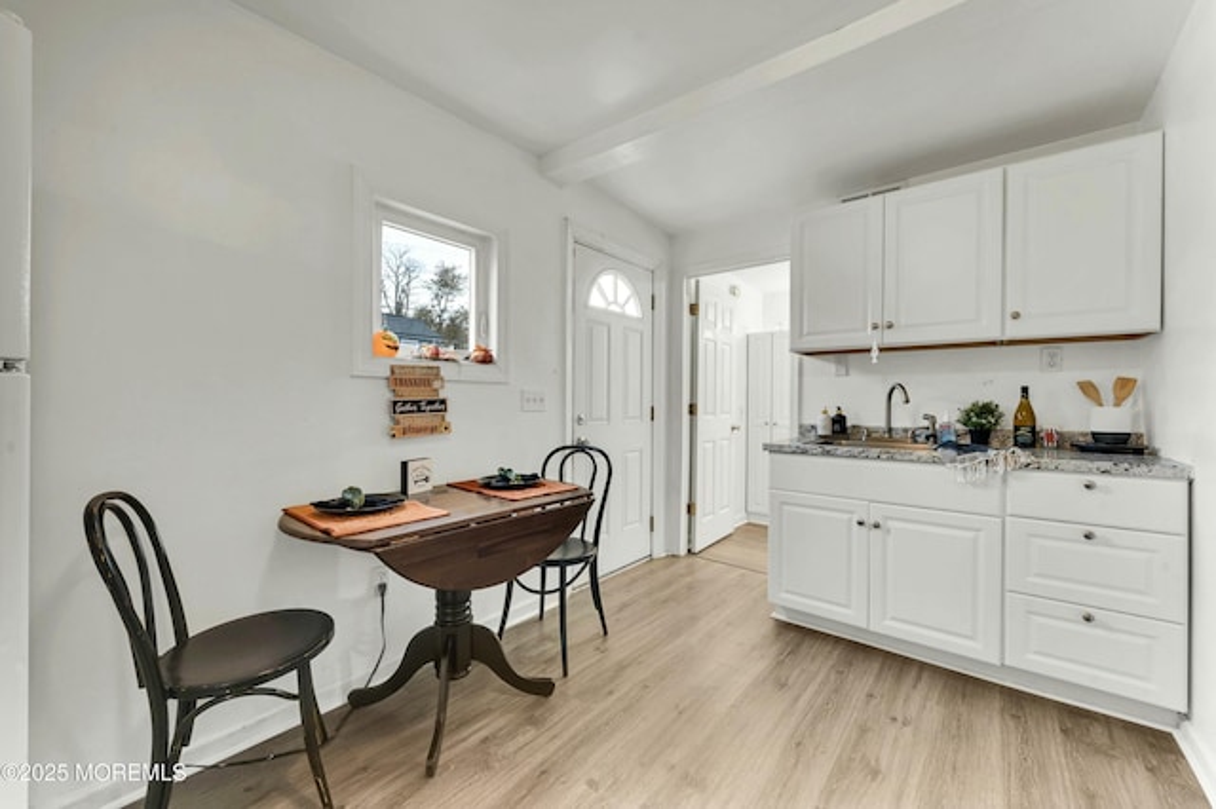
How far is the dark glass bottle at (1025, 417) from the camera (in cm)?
236.3
